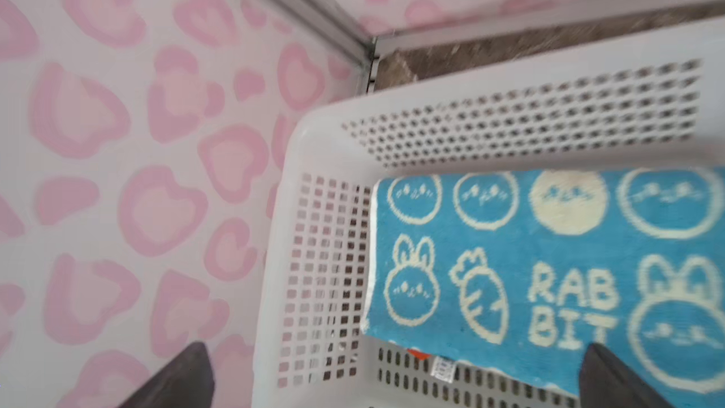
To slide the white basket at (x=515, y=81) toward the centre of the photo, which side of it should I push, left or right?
right
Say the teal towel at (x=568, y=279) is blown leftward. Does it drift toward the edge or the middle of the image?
the middle
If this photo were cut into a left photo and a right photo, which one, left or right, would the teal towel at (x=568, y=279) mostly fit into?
right
